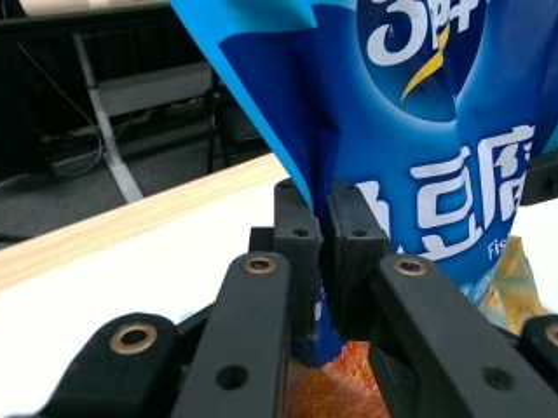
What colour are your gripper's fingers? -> Black
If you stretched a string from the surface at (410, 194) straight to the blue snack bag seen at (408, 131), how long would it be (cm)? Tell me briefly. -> Looks like 2.5 centimetres.
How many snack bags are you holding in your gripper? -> You are holding one snack bag.
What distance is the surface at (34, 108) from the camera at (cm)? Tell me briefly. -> Close to 174.4 centimetres.
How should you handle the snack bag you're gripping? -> Grip it gently to avoid crushing the contents.
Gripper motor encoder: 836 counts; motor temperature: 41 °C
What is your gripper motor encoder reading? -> Your gripper motor encoder reads 836 counts.
